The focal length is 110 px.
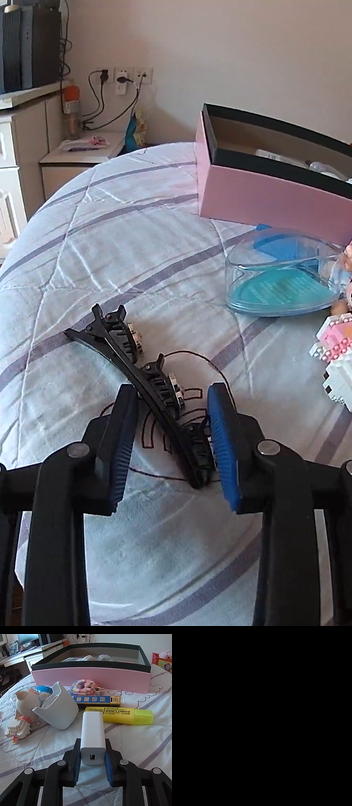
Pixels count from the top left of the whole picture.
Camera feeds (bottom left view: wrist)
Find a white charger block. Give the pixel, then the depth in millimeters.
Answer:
(93, 728), 108 millimeters

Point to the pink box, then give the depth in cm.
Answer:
[90,678], 21.2 cm

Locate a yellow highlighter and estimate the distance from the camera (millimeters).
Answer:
(120,716), 146 millimeters

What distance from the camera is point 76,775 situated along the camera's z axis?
72 millimetres

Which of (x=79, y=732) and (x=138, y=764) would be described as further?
(x=79, y=732)

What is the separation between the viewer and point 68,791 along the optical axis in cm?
9.8

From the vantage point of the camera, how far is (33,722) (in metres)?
0.176

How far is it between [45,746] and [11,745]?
2.64 inches

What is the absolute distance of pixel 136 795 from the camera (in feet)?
0.149

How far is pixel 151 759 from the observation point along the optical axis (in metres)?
0.106

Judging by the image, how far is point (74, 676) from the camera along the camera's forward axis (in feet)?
0.722

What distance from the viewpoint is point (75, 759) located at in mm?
81

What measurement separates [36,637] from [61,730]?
1652 millimetres

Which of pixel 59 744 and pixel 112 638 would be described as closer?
pixel 59 744

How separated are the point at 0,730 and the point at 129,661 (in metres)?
0.418

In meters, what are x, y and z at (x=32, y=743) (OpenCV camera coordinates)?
(-0.079, 0.035, 0.146)

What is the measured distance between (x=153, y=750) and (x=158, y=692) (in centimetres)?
13.8

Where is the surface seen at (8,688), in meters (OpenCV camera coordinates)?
(-1.319, -0.514, 1.463)

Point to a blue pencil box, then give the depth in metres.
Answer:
(95, 699), 0.171 metres

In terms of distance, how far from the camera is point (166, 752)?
10.7 cm

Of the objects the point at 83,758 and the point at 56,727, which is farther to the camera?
the point at 56,727

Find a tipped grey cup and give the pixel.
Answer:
(60, 708)
